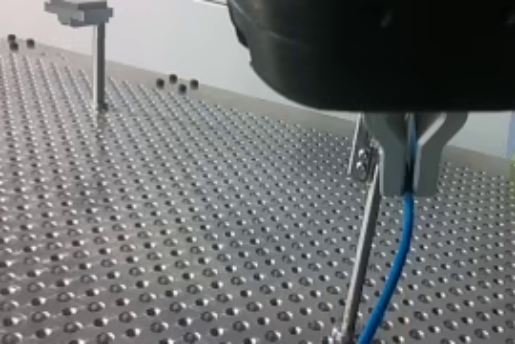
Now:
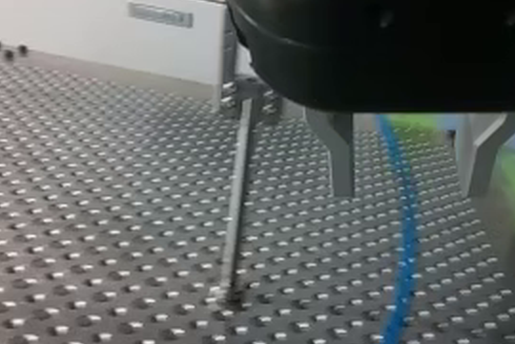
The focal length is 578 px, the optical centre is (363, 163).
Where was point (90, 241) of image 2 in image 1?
[235, 272]
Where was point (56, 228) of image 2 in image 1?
[208, 257]
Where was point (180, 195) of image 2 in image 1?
[312, 233]
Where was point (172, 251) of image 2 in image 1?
[301, 287]
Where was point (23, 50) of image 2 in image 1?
[195, 84]
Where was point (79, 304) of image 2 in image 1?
[221, 331]
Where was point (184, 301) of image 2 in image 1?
[307, 338]
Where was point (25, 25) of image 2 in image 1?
[198, 53]
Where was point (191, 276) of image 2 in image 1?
[315, 314]
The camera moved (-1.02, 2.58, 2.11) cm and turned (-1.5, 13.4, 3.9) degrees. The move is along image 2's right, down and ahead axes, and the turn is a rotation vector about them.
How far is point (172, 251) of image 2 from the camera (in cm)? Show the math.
Match in image 1: (301, 287)
Lens distortion: small
Without the rotation = (301, 287) rotated by (1.5, -13.4, -3.9) degrees = (168, 286)
Shift in y = 286 - 251 = 35 px
Pixels from centre = 286 - 163 = 123 px
Depth = (focal length × move down - pixels from centre × move ahead) / shift = (578 × 2.58 - 123 × 2.11) / 35 = (1491.24 - 259.53) / 35 = 1231.71 / 35 = 35.2 cm
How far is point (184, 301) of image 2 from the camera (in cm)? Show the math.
Match in image 1: (307, 338)
Lens distortion: small
Without the rotation = (307, 338) rotated by (1.5, -13.4, -3.9) degrees = (178, 338)
Shift in y = 338 - 301 = 37 px
Pixels from centre = 338 - 163 = 175 px
Depth = (focal length × move down - pixels from centre × move ahead) / shift = (578 × 2.58 - 175 × 2.11) / 37 = (1491.24 - 369.25) / 37 = 1121.99 / 37 = 30.3 cm
